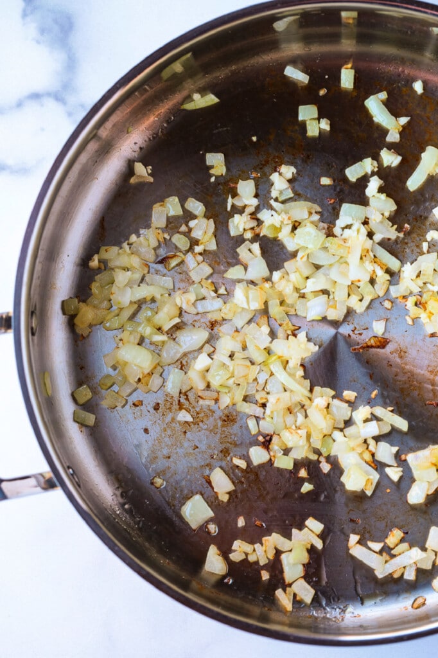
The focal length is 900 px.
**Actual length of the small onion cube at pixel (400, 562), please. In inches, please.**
0.9 inches

